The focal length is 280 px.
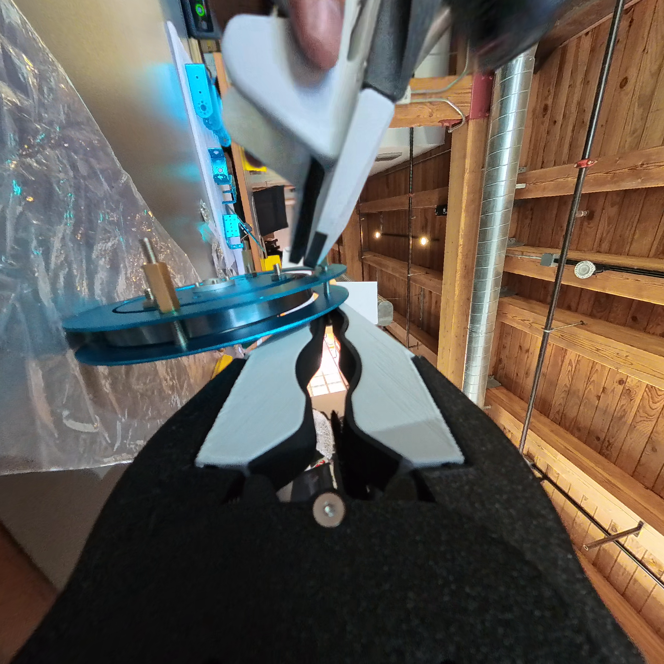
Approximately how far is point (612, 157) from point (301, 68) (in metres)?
2.852

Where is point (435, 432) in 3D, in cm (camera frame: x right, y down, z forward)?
(2.6, 2.5, 7.0)

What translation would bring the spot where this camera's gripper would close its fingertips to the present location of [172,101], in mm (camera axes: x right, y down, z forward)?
(-182, -249, 168)

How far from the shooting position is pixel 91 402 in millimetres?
120

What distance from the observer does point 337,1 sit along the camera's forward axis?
8.9 centimetres

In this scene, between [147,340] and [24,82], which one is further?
[24,82]

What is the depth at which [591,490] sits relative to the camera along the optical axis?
7.854 feet

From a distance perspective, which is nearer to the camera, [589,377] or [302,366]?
[302,366]

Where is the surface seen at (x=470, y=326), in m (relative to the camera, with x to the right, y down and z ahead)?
(1.515, -0.059, 3.047)

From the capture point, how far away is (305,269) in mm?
132

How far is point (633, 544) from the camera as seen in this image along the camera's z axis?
2405 millimetres

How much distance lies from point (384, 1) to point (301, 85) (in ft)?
0.112

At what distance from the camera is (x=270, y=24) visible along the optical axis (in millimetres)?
91

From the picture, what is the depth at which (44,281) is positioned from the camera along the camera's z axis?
10.5 cm

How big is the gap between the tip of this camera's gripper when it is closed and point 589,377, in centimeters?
339.2

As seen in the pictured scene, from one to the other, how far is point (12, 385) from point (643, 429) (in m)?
3.421

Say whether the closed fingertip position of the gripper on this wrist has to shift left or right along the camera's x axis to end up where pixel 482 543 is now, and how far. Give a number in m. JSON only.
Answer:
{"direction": "right", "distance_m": 0.026}

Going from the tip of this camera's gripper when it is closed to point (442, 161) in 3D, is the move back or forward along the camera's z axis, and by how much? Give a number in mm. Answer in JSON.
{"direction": "forward", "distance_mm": 4001}

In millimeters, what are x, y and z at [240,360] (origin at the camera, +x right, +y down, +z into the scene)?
(-31, 10, 94)

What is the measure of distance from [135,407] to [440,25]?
370.1 cm

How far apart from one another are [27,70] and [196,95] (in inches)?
14.97

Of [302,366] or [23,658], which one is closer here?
[23,658]

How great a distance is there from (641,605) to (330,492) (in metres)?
4.305

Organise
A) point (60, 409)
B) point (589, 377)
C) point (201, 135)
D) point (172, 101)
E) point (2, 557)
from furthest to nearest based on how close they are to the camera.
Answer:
point (589, 377), point (201, 135), point (172, 101), point (60, 409), point (2, 557)

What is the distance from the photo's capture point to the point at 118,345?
9.2 centimetres

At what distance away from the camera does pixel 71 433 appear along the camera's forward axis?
106mm

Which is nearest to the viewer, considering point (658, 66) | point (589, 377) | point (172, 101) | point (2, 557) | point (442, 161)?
point (2, 557)
